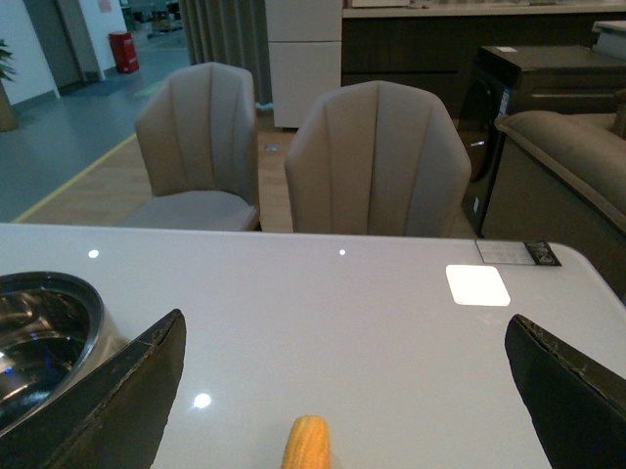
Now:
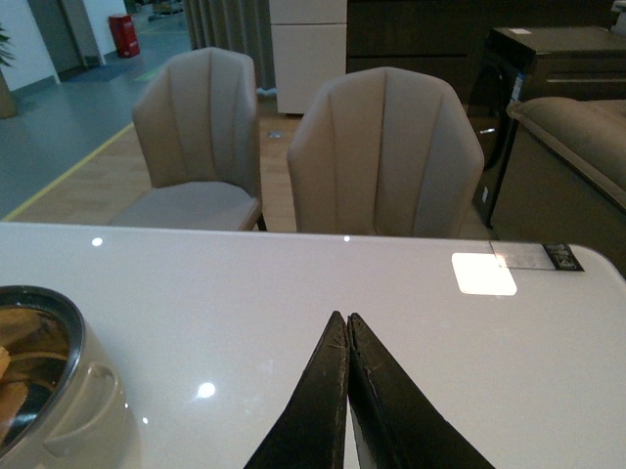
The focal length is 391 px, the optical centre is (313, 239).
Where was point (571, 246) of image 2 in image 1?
[550, 244]
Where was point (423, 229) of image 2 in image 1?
[414, 234]
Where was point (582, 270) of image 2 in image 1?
[560, 265]
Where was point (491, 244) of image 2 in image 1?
[476, 243]
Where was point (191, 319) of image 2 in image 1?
[195, 311]
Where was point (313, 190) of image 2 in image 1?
[309, 196]
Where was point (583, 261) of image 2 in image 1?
[561, 257]
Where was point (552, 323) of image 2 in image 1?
[532, 314]
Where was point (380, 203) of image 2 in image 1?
[373, 210]
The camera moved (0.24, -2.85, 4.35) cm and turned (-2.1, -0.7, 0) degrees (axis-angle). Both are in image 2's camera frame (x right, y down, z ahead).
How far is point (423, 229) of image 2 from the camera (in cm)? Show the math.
In image 1: (414, 234)
Lens distortion: small
Corrected for the turn = (414, 234) rotated by (2.1, 0.7, 0) degrees = (419, 220)
Parallax in y = 220 - 229 = -9 px, too small to triangulate
Depth ~ 111.8 cm
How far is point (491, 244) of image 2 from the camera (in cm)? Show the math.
In image 1: (476, 243)
Lens distortion: small
Corrected for the turn = (476, 243) rotated by (2.1, 0.7, 0) degrees = (482, 229)
Parallax in y = 229 - 244 = -15 px
Pixels from centre = 229 - 239 = -10 px
Depth = (focal length * move down - pixels from centre * move ahead) / parallax = (391 * (-2.85) - (-10) * 4.35) / (-15) = (-1114.35 - (-43.5)) / (-15) = -1070.85 / (-15) = 71.4 cm
